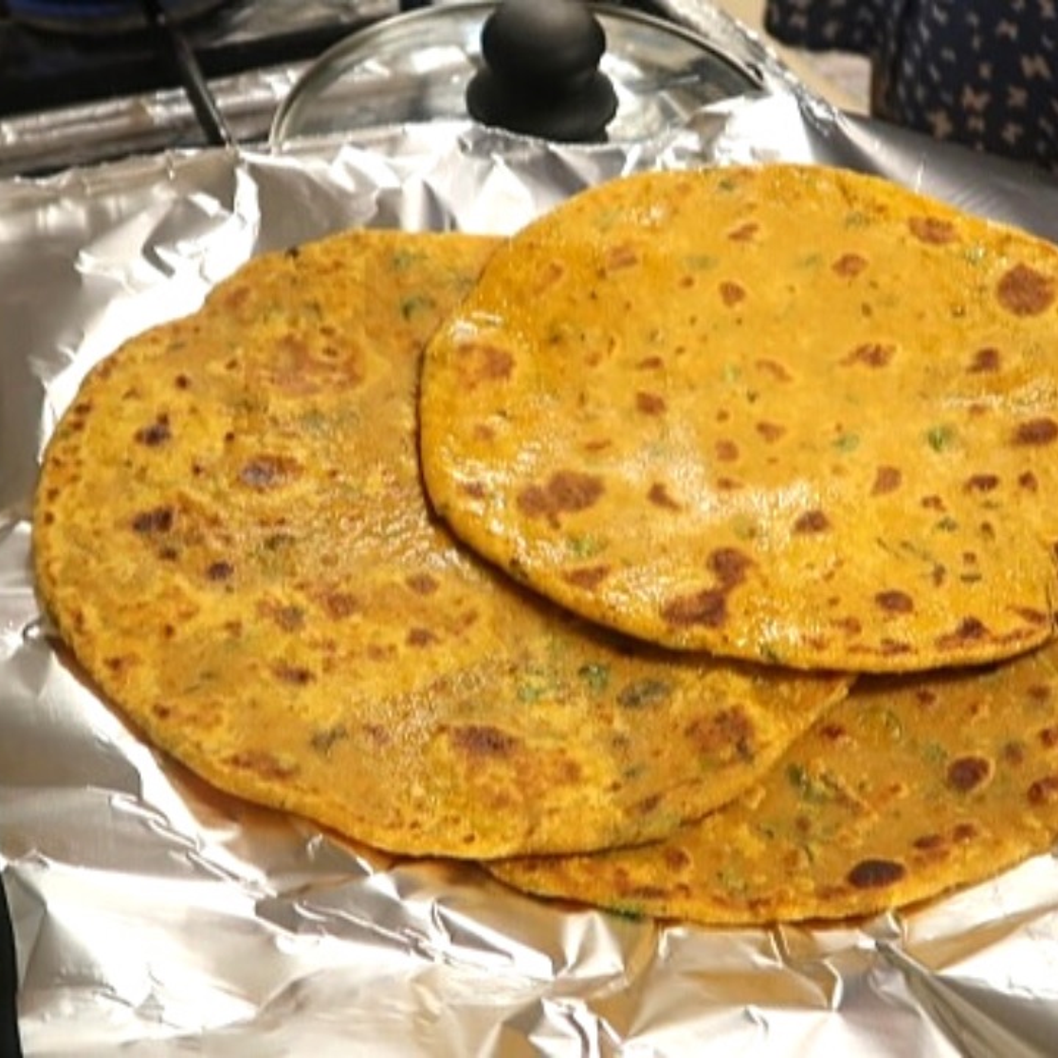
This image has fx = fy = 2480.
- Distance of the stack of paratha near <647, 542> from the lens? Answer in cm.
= 56.7
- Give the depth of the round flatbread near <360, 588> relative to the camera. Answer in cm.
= 56.3
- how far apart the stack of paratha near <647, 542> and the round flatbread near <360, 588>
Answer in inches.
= 2.6
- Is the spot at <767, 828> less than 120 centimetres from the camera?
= Yes.
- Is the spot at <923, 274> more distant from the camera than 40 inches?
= No.
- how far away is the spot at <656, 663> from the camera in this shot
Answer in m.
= 0.556
